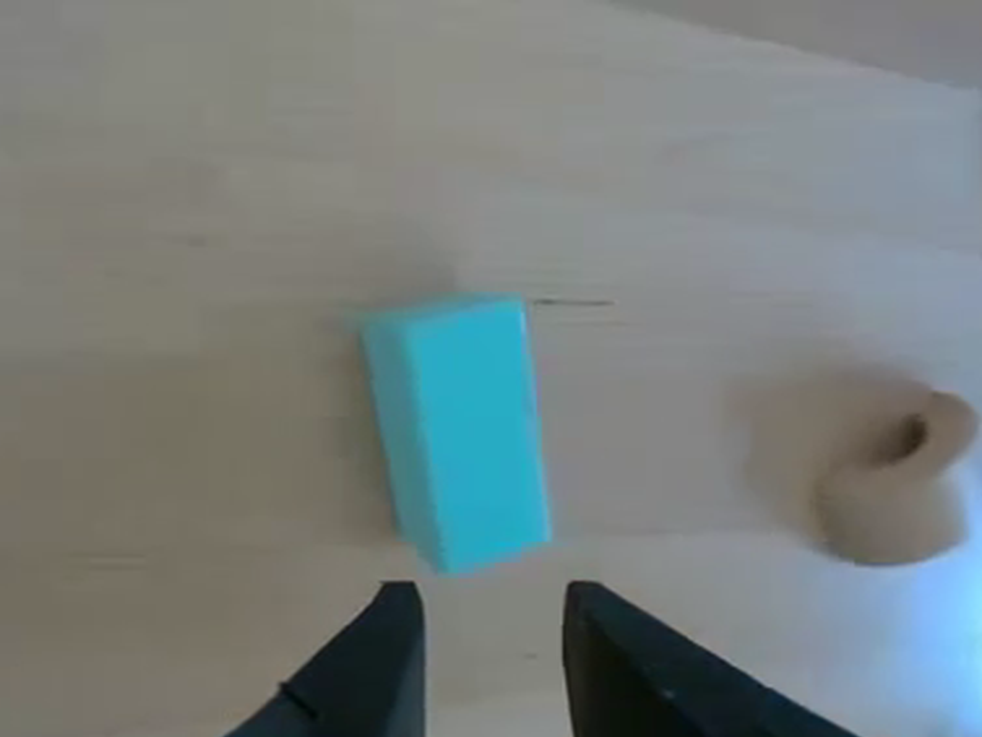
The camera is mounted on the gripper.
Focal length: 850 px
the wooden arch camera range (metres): 0.269
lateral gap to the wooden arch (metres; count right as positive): +0.148
